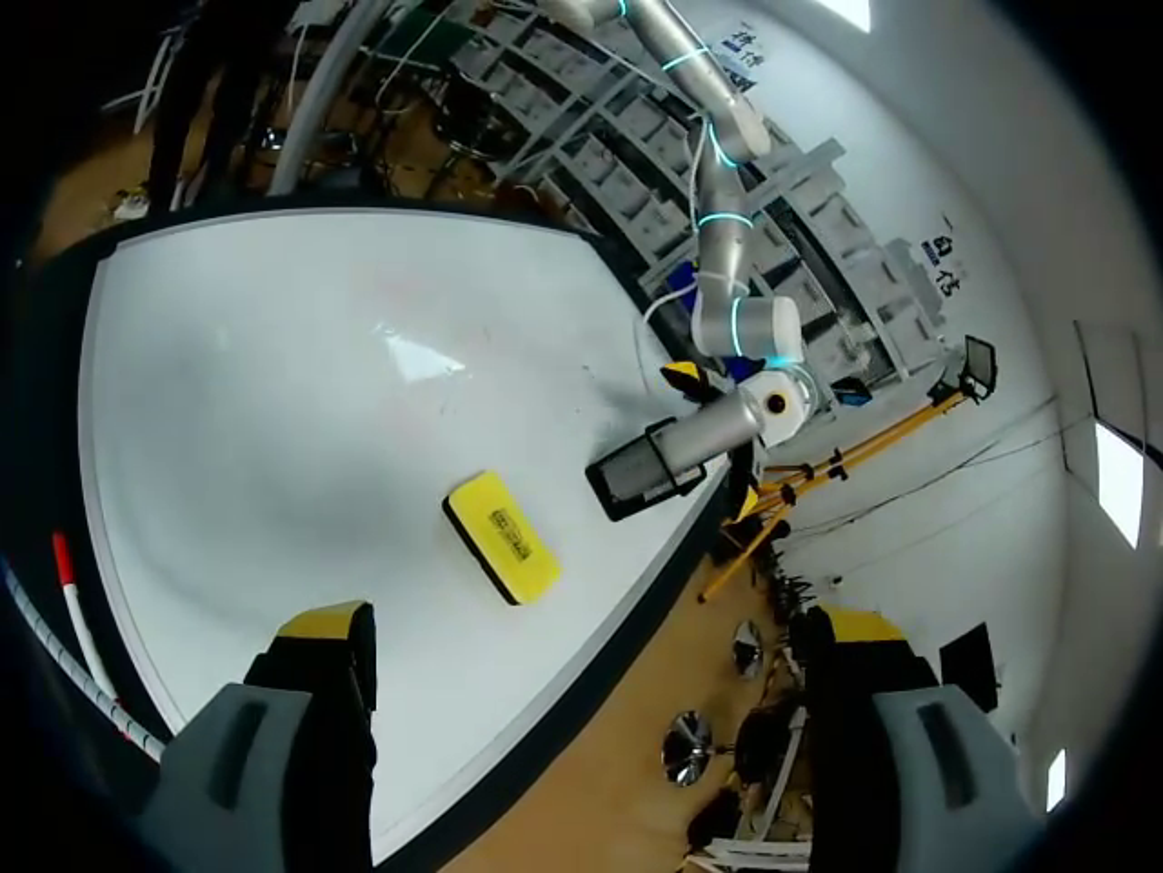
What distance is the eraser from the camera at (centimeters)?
29.6
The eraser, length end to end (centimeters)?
11.1
